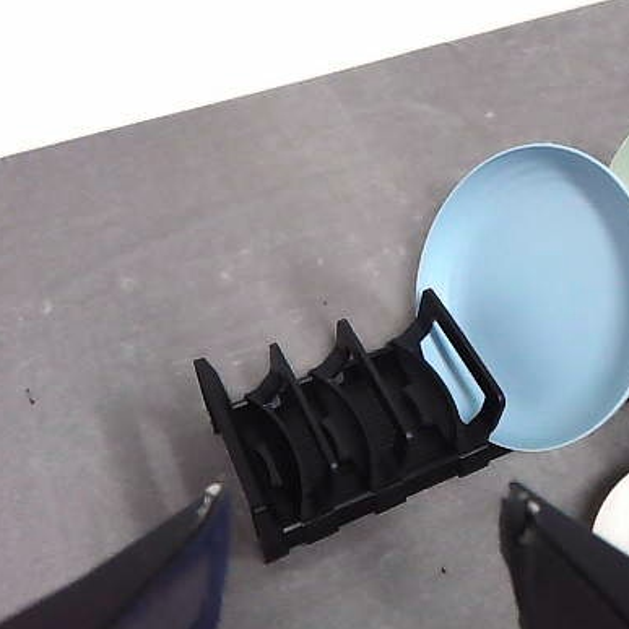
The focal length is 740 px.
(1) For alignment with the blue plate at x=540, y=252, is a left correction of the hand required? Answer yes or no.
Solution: No
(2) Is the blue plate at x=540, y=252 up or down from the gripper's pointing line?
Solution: down
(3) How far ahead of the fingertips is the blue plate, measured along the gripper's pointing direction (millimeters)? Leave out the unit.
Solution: 387
